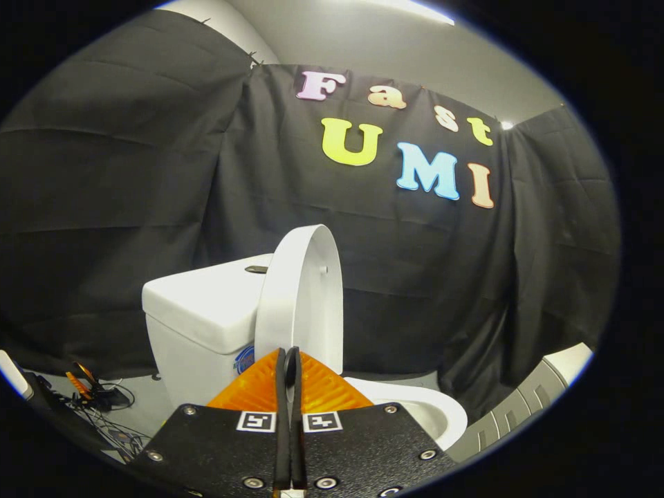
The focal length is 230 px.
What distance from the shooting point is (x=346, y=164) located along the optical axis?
110.0 centimetres

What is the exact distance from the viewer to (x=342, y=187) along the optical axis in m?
1.084

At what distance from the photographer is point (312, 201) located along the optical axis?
3.503 ft

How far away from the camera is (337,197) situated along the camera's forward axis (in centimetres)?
108.0

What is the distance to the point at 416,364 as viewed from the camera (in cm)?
112.0

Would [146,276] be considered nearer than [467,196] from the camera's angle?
Yes

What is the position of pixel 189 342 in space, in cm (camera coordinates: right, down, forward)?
(-12.6, 9.8, 15.8)

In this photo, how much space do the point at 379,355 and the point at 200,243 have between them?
3.751ft

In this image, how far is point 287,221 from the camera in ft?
3.456

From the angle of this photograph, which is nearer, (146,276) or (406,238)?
(146,276)

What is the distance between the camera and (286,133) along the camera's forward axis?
1.043 m

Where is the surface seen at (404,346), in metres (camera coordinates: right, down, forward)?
(0.418, 0.597, 1.098)

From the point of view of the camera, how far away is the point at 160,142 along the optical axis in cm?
61.4

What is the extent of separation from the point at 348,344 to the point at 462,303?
27.38 inches

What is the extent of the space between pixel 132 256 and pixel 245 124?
3.095ft

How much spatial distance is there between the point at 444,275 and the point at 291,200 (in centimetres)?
90.1

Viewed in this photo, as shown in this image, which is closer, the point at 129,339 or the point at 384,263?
the point at 129,339

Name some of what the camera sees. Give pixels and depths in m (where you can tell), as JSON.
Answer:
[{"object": "tank", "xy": [203, 311], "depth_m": 0.155}, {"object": "flush button", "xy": [257, 269]}]
